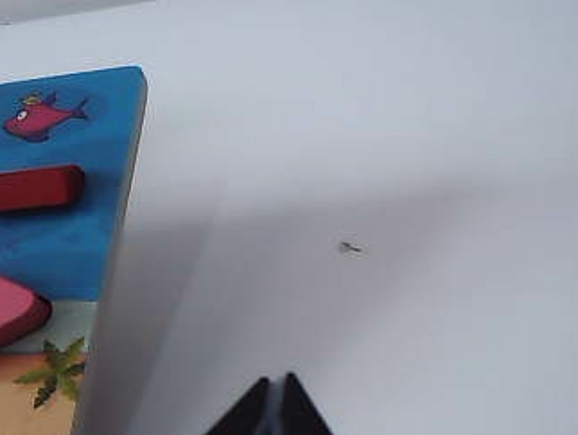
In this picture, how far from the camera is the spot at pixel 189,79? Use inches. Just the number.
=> 17.2
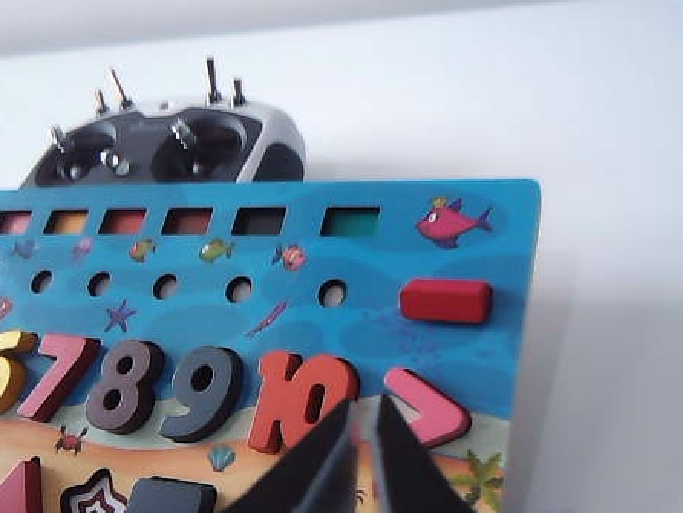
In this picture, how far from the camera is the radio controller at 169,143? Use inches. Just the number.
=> 15.6
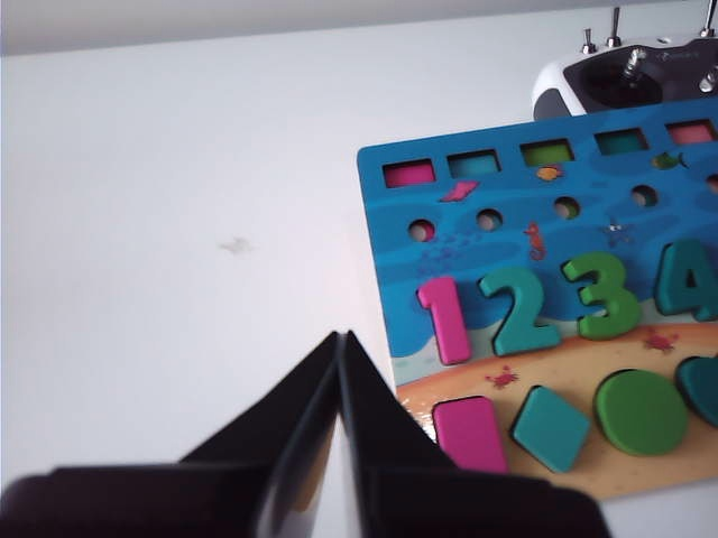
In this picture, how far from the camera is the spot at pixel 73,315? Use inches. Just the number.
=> 11.0
